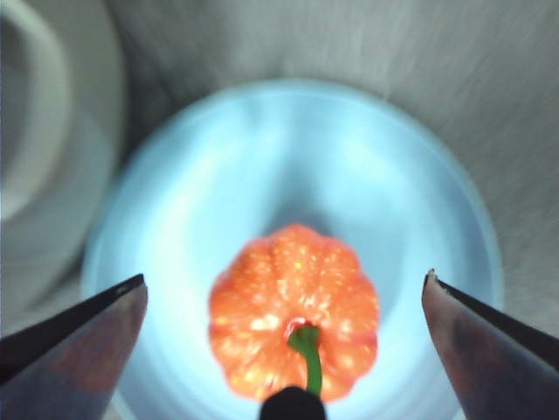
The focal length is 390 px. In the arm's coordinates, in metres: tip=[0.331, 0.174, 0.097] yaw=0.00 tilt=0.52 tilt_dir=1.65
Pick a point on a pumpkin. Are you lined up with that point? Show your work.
Pumpkin: at (294, 316)
Where the gripper would land: (288, 281)
Offset right in the image ≈ 0.003 m
Offset up in the image ≈ -0.014 m
Image right, in the arm's axes = (cos(yaw), sin(yaw)) = (cos(0.00), sin(0.00)) = (1.000, 0.000)
Image up, in the arm's axes = (-sin(yaw), cos(yaw)) = (0.000, 1.000)
Move = offset right × image right + offset up × image up = 0.003 × (1.000, 0.000) + (-0.014) × (0.000, 1.000) = (0.003, -0.014) m
New position = tip + move = (0.331, 0.174) + (0.003, -0.014) = (0.334, 0.160) m
Distance to move = √(0.003² + (-0.014)²) = 0.014 m
Lined up (within 0.02 m)? 0.014 < 0.02, so yes
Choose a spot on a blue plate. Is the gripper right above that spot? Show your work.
Blue plate: at (219, 175)
Where the gripper would land: (288, 281)
Offset right in the image ≈ -0.041 m
Offset up in the image ≈ 0.056 m
Image right, in the arm's axes = (cos(yaw), sin(yaw)) = (cos(0.00), sin(0.00)) = (1.000, 0.000)
Image up, in the arm's axes = (-sin(yaw), cos(yaw)) = (0.000, 1.000)
Move = offset right × image right + offset up × image up = -0.041 × (1.000, 0.000) + 0.056 × (0.000, 1.000) = (-0.041, 0.056) m
New position = tip + move = (0.331, 0.174) + (-0.041, 0.056) = (0.290, 0.230) m
Distance to move = √((-0.041)² + 0.056²) = 0.069 m
Lined up (within 0.02 m)? 0.069 ≥ 0.02, so no
